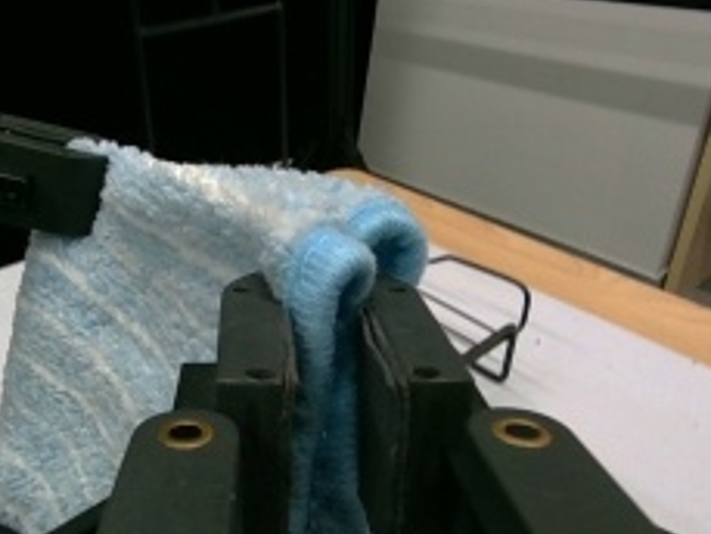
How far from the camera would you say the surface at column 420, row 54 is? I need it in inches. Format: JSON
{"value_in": 68.8}

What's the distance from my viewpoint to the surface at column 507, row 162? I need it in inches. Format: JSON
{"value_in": 66.8}

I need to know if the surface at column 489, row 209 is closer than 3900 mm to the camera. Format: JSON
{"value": true}

